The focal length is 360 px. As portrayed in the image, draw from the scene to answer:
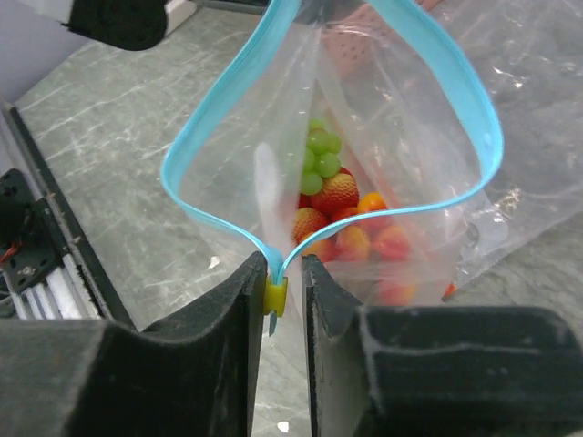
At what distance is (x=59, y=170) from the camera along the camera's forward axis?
51.6 cm

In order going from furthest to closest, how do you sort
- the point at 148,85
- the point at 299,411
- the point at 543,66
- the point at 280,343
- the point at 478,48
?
the point at 148,85 > the point at 478,48 > the point at 543,66 > the point at 280,343 > the point at 299,411

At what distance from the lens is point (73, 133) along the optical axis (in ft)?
1.770

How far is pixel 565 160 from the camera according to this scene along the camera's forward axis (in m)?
0.337

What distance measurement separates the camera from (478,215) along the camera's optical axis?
1.112 ft

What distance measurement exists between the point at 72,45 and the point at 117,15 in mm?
498

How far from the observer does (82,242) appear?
459mm

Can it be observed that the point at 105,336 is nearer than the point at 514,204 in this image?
Yes

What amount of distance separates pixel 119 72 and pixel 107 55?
0.189 feet

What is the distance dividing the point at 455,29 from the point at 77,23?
15.51 inches

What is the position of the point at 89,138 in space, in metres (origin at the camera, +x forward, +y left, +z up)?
(0.525, 0.308, 0.114)

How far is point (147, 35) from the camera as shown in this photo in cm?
26.9

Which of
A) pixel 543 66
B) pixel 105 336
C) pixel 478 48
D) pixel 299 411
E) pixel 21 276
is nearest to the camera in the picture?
pixel 105 336

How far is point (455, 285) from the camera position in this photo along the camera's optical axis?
0.322 m

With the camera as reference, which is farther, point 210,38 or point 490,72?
point 210,38

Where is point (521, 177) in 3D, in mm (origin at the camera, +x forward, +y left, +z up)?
(342, -215, 37)

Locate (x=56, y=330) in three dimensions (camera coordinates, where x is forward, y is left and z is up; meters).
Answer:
(0.035, 0.024, -0.011)

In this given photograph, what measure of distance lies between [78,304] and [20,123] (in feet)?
1.202

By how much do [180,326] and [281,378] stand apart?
0.954 ft

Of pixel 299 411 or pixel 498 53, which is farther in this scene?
pixel 498 53

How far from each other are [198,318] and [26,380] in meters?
0.046

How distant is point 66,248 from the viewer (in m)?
0.457

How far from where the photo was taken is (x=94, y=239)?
452 millimetres
